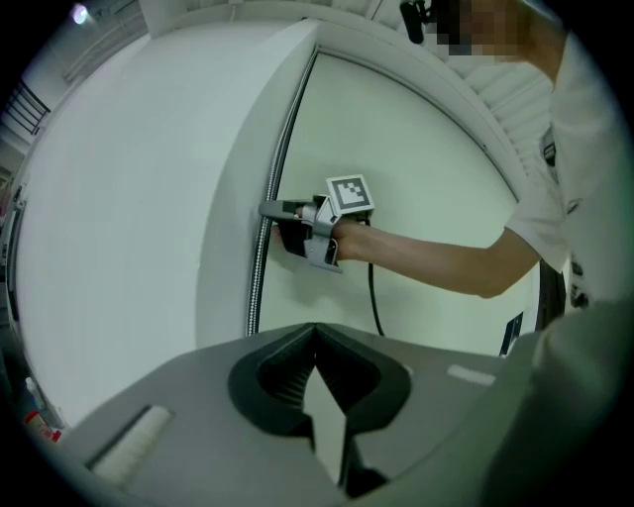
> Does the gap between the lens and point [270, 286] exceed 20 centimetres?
Yes
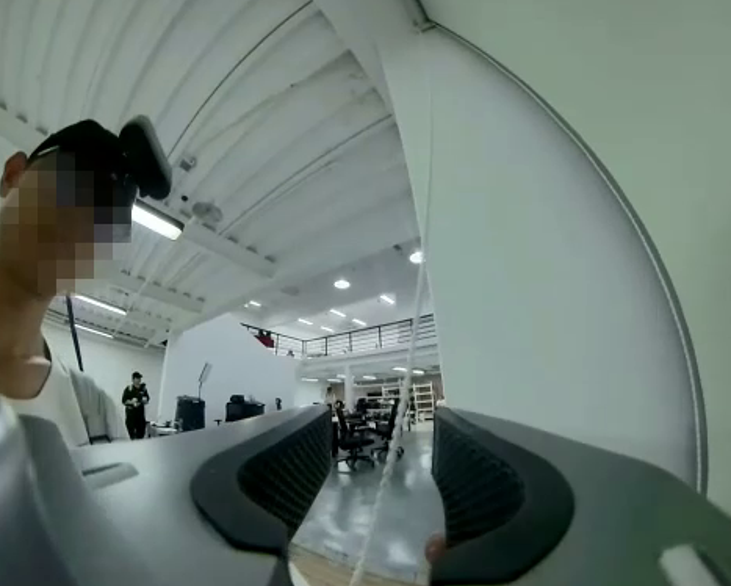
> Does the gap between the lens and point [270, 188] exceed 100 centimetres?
Yes
